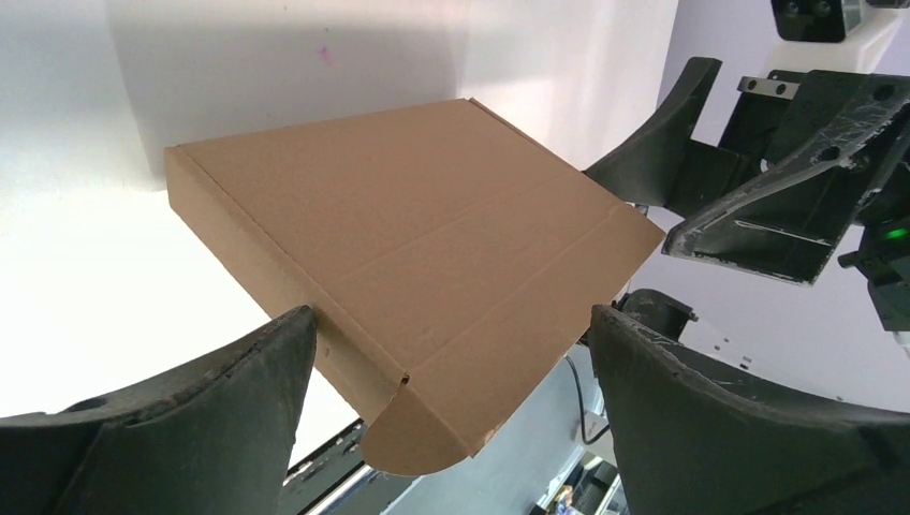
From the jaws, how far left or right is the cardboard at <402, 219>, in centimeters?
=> 2.0 left
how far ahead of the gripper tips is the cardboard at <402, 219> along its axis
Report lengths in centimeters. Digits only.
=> 4.9
